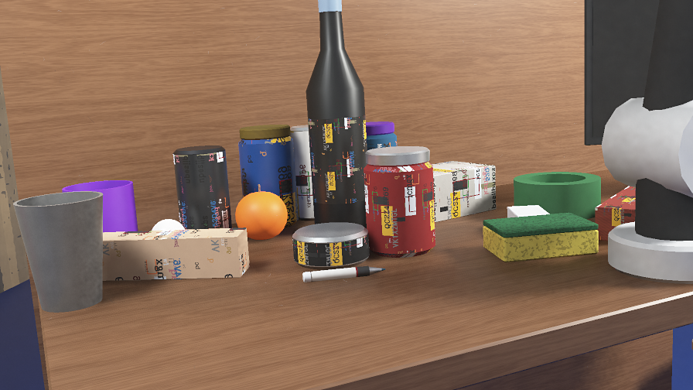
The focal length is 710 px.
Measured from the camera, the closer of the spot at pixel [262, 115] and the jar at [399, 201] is the jar at [399, 201].
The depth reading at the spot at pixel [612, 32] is 98.8 cm.
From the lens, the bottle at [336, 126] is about 89.7 cm away.
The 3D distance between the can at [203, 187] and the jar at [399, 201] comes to 26.2 cm.
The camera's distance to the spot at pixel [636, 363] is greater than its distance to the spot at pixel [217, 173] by 85.8 cm.
